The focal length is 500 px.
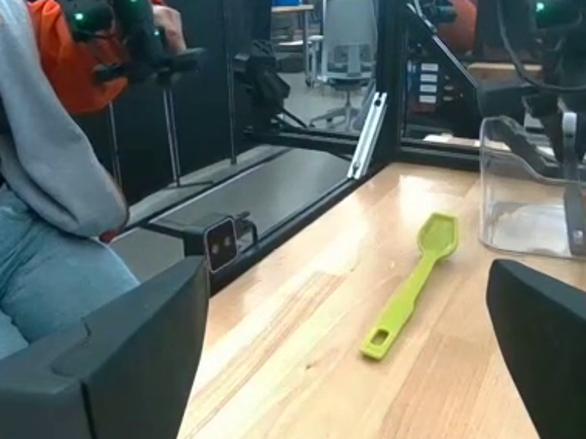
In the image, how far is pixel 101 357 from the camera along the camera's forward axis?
6.5 centimetres

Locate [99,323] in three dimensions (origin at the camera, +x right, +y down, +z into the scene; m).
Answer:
(-0.029, 0.015, 0.075)

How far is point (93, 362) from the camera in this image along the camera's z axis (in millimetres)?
64

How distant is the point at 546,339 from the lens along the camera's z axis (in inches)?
3.28

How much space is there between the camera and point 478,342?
0.38 metres

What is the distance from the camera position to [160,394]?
8.3cm

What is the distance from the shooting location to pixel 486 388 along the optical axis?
33.7 centimetres

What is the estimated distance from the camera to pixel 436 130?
86.5 cm

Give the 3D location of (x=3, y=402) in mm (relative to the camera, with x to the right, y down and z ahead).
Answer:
(-27, 17, 47)

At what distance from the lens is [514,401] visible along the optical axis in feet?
1.07

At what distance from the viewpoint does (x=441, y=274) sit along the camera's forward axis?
0.48 m
